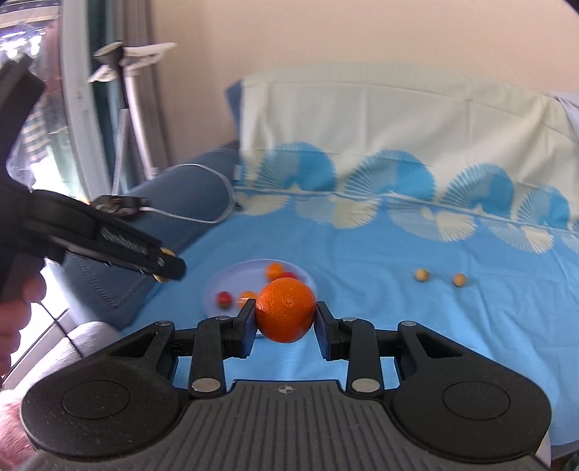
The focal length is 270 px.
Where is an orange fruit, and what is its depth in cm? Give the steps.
Location: (286, 303)
Edge pixels: (279, 342), (290, 278)
Size in the image = sqrt((290 - 279)**2 + (342 - 278)**2) = 65 px
True size ~ 3.0 cm
Depth = focal length * true size / size in the image = 270 * 3.0 / 65 = 12.5 cm
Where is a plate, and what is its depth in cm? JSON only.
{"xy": [242, 277], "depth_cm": 52.9}
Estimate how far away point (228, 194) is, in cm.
79.5
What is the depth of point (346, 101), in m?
0.692
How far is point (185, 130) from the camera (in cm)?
109.2
